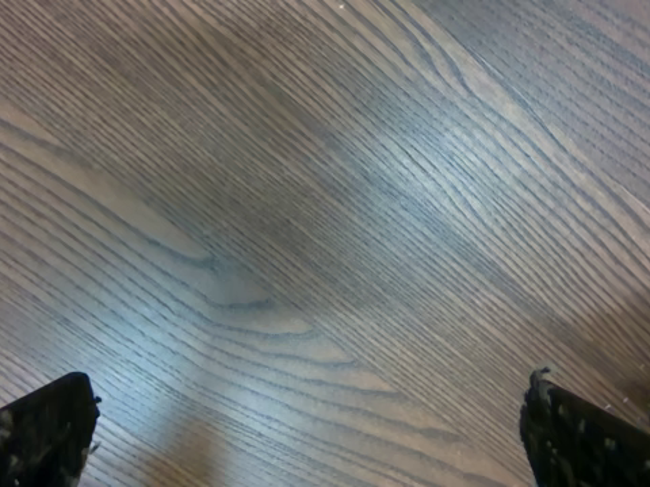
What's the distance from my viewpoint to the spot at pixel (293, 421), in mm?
I'd say 260 millimetres.
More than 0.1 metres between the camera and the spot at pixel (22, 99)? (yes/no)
Yes.
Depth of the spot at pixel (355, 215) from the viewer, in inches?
The spot at pixel (355, 215) sits about 9.2 inches away.
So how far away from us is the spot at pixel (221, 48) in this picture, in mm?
Somewhere near 213 millimetres.
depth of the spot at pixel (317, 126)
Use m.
That's 0.223 metres.
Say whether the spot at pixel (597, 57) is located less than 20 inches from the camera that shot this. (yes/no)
Yes.
